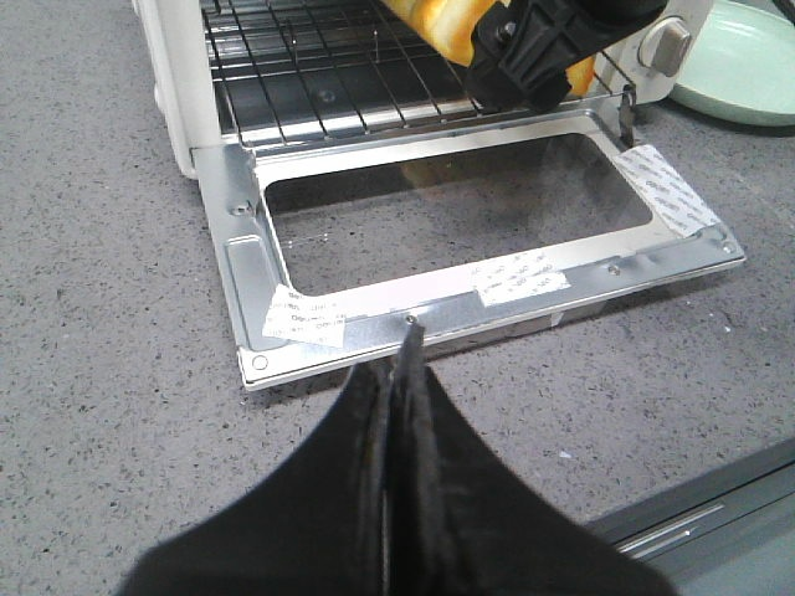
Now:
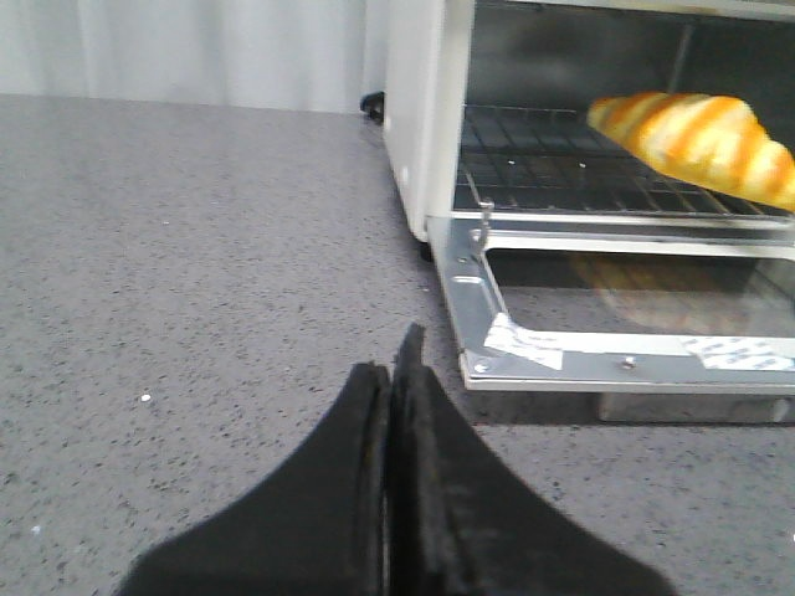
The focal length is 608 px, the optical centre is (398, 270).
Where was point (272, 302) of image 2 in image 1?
[22, 292]
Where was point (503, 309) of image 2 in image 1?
[284, 277]
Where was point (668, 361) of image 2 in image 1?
[451, 305]
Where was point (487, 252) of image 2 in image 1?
[267, 189]
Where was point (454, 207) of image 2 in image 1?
[224, 130]
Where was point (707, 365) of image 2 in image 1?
[487, 302]
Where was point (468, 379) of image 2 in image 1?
[246, 383]
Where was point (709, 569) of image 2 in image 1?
hidden
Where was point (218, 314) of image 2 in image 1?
out of view
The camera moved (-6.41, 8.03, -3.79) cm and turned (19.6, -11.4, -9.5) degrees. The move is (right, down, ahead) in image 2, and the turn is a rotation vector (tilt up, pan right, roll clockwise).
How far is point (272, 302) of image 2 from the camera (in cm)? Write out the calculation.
Same point in image 1: (22, 292)
Lens distortion: small
With the camera's turn undone = (22, 292) rotated by (-19.6, 11.4, 9.5) degrees = (143, 446)
Shift in y = 446 - 302 = 144 px
Pixels from centre = 446 - 270 = 176 px
Depth = (focal length · move down - pixels from centre · move ahead) / shift = (608 · 8.03 - 176 · (-3.79)) / 144 = (4882.24 - (-667.04)) / 144 = 5549.28 / 144 = 38.5 cm
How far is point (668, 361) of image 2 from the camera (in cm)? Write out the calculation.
Same point in image 1: (451, 305)
Lens distortion: small
With the camera's turn undone = (451, 305) rotated by (-19.6, 11.4, 9.5) degrees = (561, 553)
Shift in y = 553 - 361 = 192 px
Pixels from centre = 553 - 270 = 283 px
Depth = (focal length · move down - pixels from centre · move ahead) / shift = (608 · 8.03 - 283 · (-3.79)) / 192 = (4882.24 - (-1072.57)) / 192 = 5954.81 / 192 = 31.0 cm
